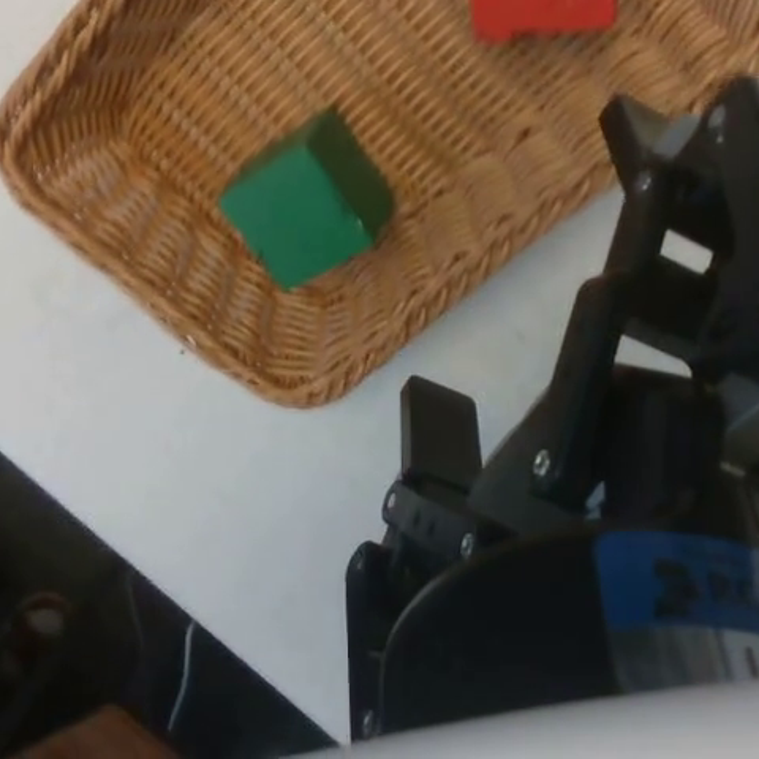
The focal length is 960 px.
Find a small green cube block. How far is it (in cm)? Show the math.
Pixel: (312, 204)
Edges: (248, 246), (370, 161)
Apparent size = √((370 − 248)² + (246 − 161)²) = 149 px
True size ≈ 6.6 cm
Distance = focal length × true size / apparent size = 960 × 6.6 / 149 = 42.5 cm
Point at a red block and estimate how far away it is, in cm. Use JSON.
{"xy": [490, 24], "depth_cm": 34.1}
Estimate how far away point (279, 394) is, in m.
0.460
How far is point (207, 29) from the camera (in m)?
0.420
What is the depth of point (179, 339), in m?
0.453
